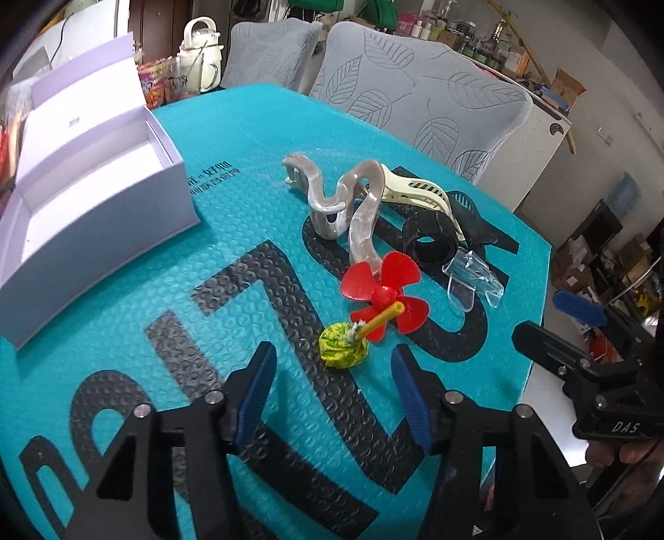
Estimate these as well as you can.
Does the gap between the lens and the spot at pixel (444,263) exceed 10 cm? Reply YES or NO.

YES

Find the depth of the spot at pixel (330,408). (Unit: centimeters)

13 cm

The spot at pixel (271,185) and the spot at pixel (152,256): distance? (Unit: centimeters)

12 cm

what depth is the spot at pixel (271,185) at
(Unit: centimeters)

22 cm

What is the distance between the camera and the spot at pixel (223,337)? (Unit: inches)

5 in

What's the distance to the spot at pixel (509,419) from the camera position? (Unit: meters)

0.06 m

